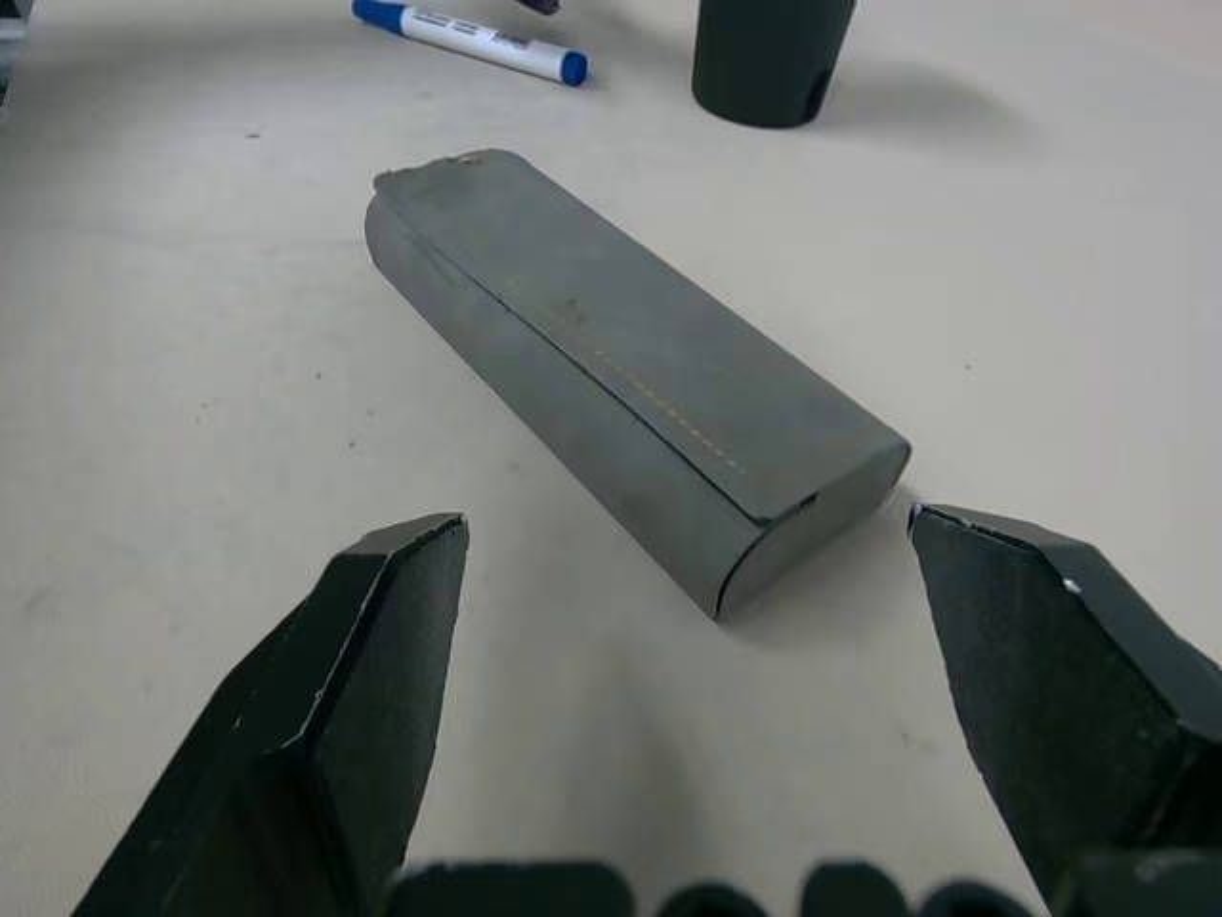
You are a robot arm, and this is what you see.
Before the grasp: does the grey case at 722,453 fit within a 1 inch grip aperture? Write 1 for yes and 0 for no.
0
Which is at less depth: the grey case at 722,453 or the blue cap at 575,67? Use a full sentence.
Between the grey case at 722,453 and the blue cap at 575,67, the one more in the foreground is the grey case.
